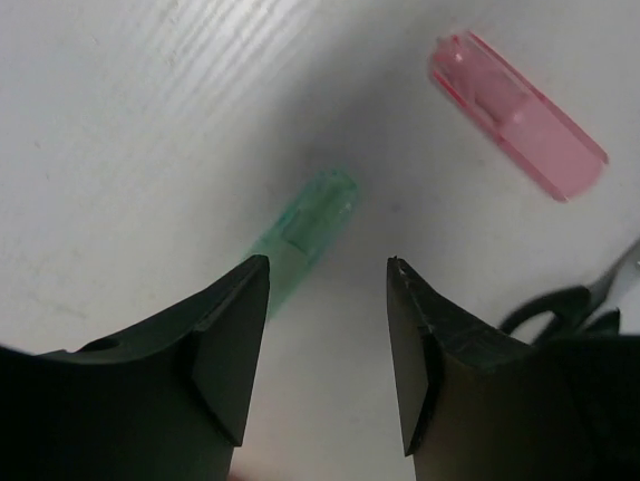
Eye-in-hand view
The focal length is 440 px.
the translucent pink bottle est. width: 2.5 centimeters.
spatial distance the translucent pink bottle at pixel x=517, y=130 to the mint stick at pixel x=308, y=228: 9.6 centimeters.
